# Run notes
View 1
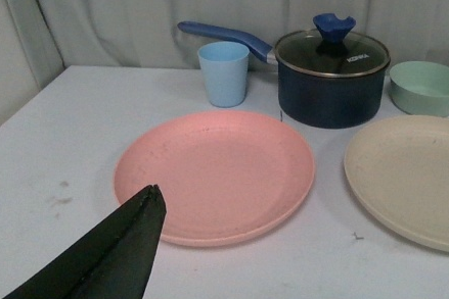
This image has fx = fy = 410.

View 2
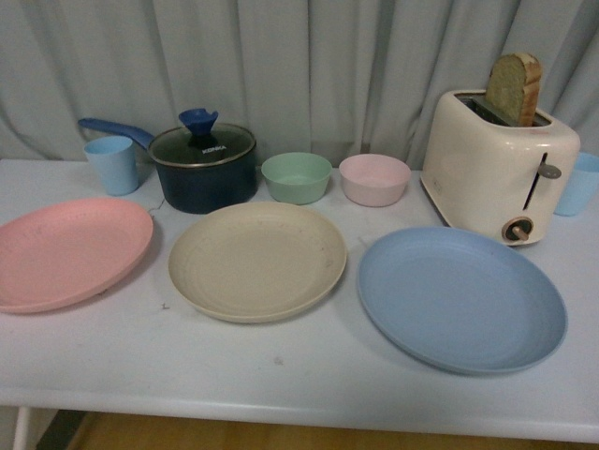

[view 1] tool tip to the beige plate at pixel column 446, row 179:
0.430 meters
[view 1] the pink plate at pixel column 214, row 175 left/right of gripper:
left
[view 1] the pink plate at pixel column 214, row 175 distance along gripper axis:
0.306 meters
